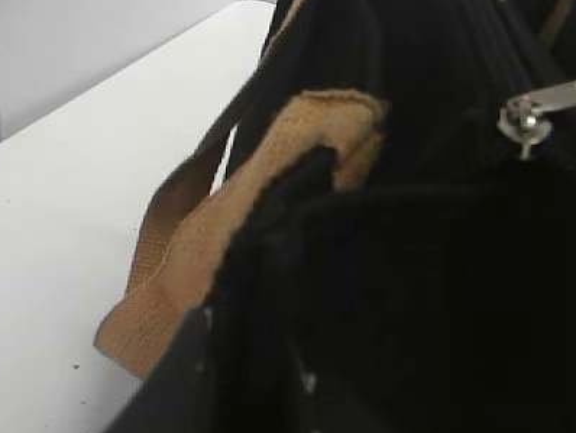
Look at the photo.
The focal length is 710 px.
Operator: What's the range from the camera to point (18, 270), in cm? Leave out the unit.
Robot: 29.7
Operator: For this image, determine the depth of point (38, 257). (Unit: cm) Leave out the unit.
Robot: 30.6
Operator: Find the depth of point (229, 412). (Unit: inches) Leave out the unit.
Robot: 3.8
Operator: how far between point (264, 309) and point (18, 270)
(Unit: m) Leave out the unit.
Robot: 0.231
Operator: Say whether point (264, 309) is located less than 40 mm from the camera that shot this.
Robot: nope
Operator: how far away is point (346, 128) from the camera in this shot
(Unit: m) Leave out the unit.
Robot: 0.119
